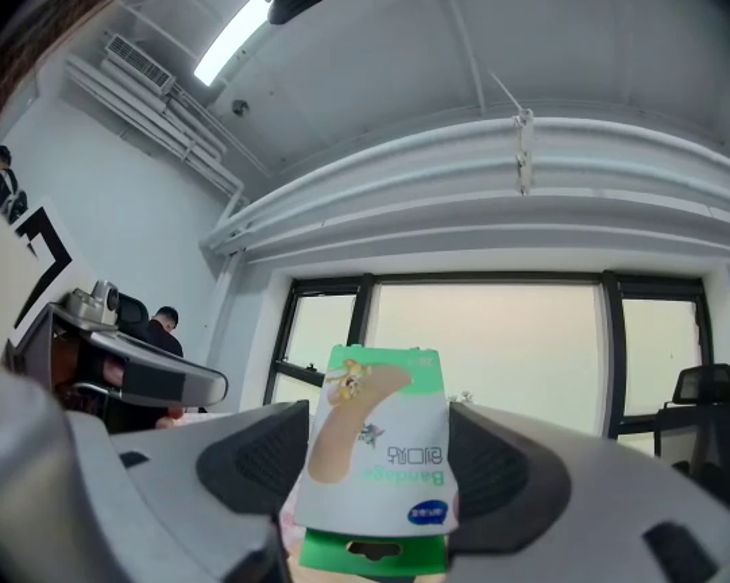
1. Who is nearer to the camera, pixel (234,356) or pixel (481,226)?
pixel (481,226)
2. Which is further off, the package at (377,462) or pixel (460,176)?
pixel (460,176)
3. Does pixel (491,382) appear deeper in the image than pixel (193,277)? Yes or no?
no
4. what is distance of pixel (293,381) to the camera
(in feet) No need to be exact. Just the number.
6
